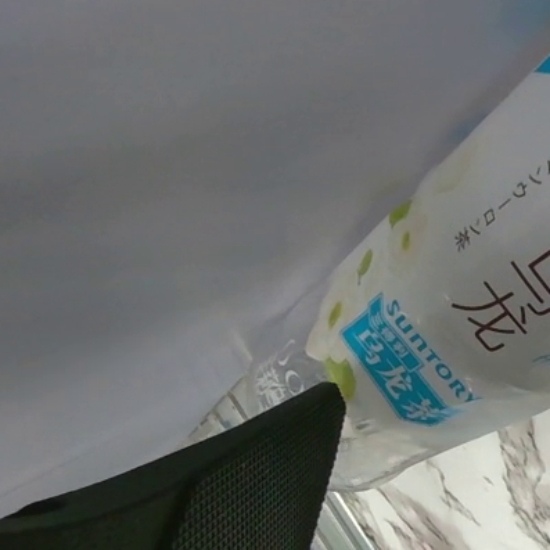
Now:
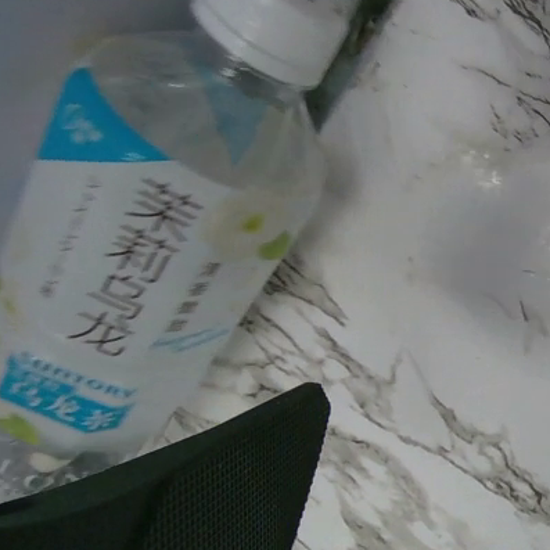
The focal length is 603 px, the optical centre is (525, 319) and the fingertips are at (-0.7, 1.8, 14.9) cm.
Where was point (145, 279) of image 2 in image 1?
out of view
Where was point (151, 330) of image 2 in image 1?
out of view
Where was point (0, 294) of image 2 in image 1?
[403, 223]
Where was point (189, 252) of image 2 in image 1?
out of view
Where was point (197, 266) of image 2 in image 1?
out of view
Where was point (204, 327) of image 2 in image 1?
out of view
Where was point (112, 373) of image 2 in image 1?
[471, 368]
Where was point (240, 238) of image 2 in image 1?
out of view
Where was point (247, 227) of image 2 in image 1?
out of view
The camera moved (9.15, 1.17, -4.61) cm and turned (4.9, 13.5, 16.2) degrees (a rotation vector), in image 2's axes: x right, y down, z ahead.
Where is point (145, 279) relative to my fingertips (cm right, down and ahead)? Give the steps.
In image 1: out of view, so can't triangulate
Depth by eye: about 15.3 cm
Right of the camera: about -9.8 cm
Down from the camera: about -1.0 cm
Offset = (right, down, depth) - fingertips = (-9.8, -1.0, 15.3) - (-0.7, 1.8, 14.9) = (-9.1, -2.8, 0.4) cm
Between the fingers? no
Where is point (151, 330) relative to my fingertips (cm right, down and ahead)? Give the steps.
In image 1: out of view, so can't triangulate
Depth by eye: about 16.4 cm
Right of the camera = (x - centre x) * depth / focal length = (151 - 525) * 16.4 / 603 = -10.2 cm
Down from the camera = (y - centre y) * depth / focal length = (330 - 319) * 16.4 / 603 = 0.3 cm
Offset = (right, down, depth) - fingertips = (-10.2, 0.3, 16.4) - (-0.7, 1.8, 14.9) = (-9.5, -1.5, 1.5) cm
Between the fingers? no
